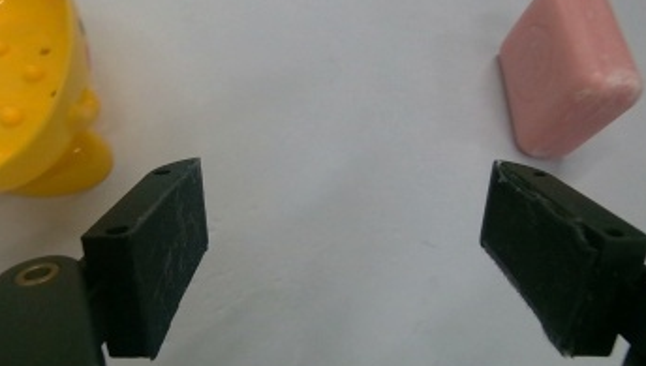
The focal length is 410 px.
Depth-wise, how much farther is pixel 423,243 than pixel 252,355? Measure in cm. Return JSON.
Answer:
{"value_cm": 3.3}
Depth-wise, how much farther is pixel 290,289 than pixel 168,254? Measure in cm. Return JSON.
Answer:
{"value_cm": 7.2}
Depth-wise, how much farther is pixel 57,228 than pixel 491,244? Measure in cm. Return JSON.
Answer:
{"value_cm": 5.2}
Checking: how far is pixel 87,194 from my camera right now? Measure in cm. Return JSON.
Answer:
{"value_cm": 16.3}
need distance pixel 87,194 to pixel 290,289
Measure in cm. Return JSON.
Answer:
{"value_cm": 9.0}
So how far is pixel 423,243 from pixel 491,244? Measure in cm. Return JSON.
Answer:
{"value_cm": 7.4}
